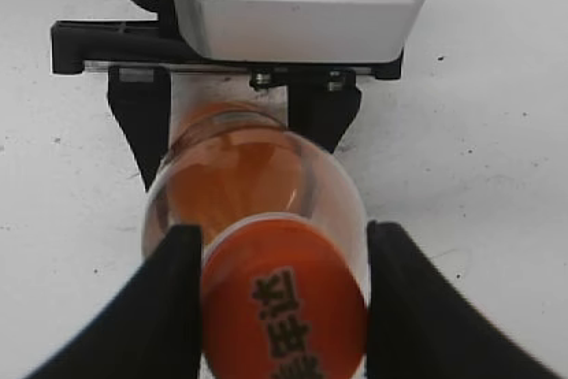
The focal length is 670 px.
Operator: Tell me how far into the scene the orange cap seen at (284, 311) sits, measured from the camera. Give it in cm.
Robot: 10.2
